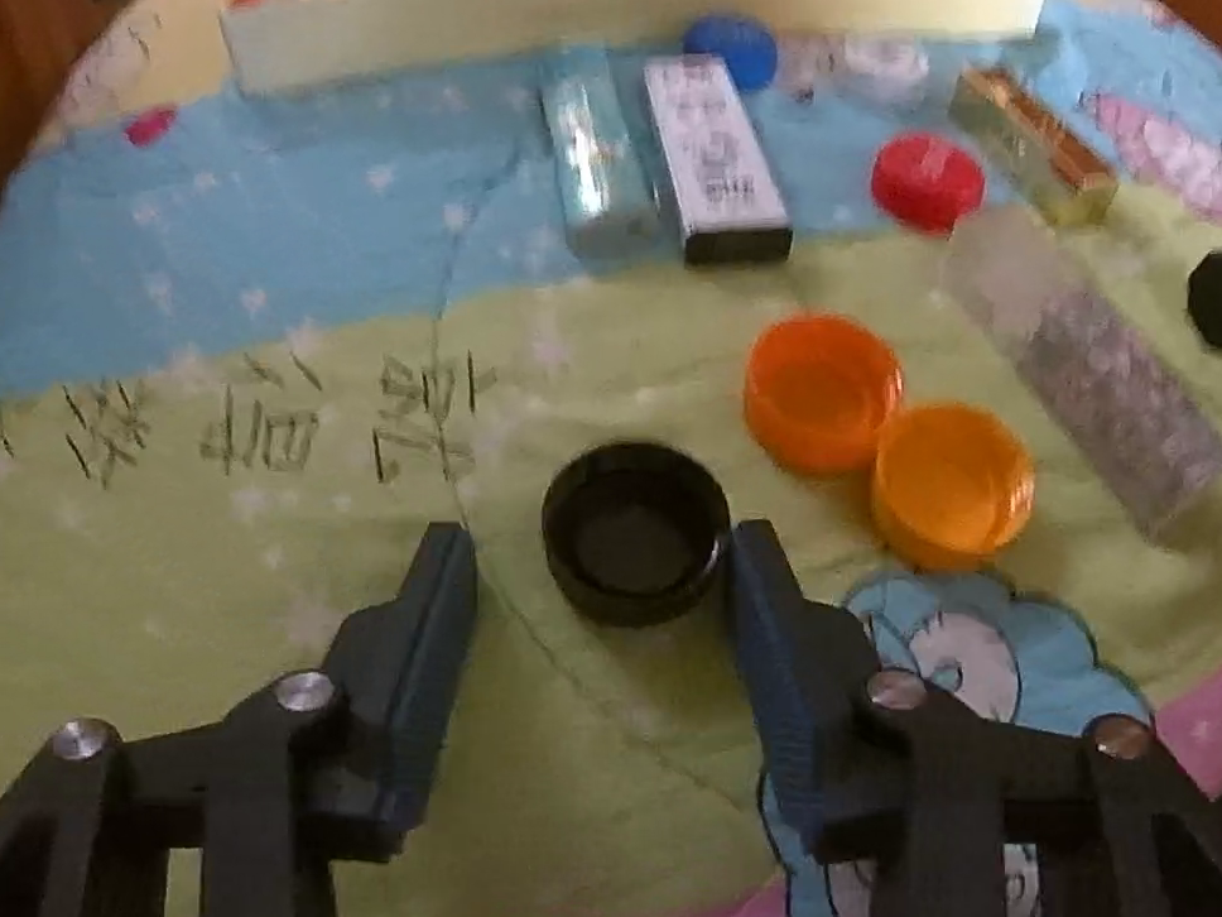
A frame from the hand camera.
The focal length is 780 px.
- width of the black cap at pixel <635, 522> in scene (mm): 29
- d(the blue cap at pixel <747, 49>, the black cap at pixel <635, 522>) (mm): 158
